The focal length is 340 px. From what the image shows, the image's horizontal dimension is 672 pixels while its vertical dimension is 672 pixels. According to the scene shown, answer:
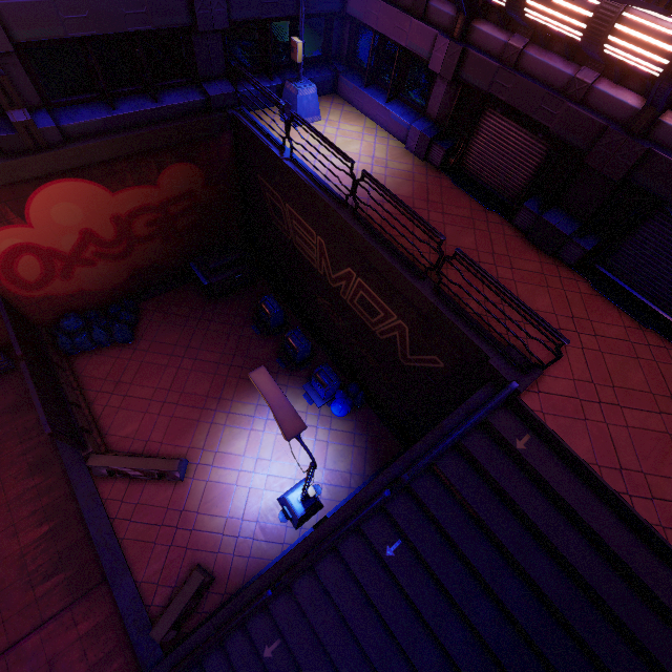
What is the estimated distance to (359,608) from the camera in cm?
707

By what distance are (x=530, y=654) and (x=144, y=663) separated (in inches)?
341

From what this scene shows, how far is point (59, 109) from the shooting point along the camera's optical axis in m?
8.73

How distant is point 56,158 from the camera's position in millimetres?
8742

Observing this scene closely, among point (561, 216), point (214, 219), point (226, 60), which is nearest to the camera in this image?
point (561, 216)

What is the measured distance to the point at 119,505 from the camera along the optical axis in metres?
9.77

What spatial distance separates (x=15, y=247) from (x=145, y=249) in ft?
11.6

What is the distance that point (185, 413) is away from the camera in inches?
449

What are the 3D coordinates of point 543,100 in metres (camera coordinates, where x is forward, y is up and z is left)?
(7.82, 5.49, -4.83)

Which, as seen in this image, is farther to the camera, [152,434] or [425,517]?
[152,434]

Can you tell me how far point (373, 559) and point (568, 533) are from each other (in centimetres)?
384

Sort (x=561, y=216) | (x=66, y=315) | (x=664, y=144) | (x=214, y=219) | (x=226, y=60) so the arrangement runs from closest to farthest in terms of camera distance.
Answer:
(x=664, y=144), (x=561, y=216), (x=226, y=60), (x=66, y=315), (x=214, y=219)

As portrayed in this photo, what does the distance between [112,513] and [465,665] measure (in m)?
9.50

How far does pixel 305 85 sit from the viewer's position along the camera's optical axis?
1065 centimetres

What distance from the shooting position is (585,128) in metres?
7.46

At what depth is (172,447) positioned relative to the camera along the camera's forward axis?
10.8 metres

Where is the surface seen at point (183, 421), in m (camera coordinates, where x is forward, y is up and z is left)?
(11.24, -2.86, 5.11)

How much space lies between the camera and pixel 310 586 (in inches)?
294

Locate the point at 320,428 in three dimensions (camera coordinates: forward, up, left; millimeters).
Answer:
(11680, -3230, 529)

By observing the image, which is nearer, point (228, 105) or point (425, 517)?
point (425, 517)

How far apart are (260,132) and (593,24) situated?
814cm

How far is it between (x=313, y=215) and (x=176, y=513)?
959cm

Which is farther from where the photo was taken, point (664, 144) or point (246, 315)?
point (246, 315)
